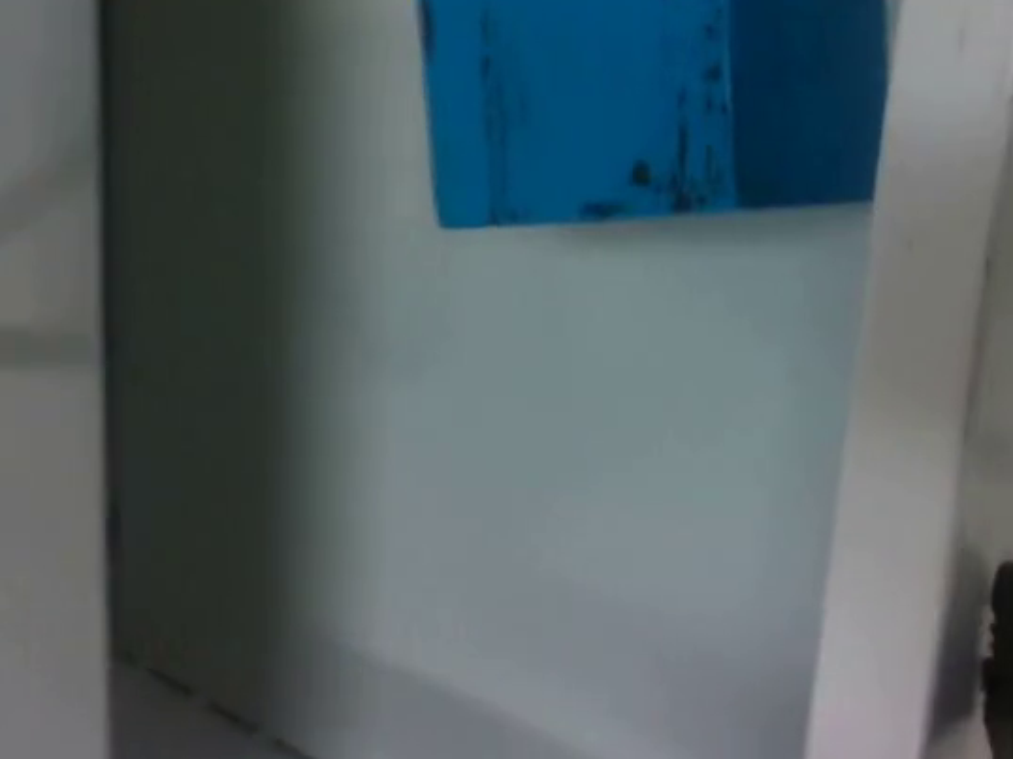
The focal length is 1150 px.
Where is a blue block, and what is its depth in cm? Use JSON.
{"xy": [650, 34], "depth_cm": 14.7}
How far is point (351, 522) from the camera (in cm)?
26.4
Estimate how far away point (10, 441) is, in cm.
17.0
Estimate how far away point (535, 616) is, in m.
0.235
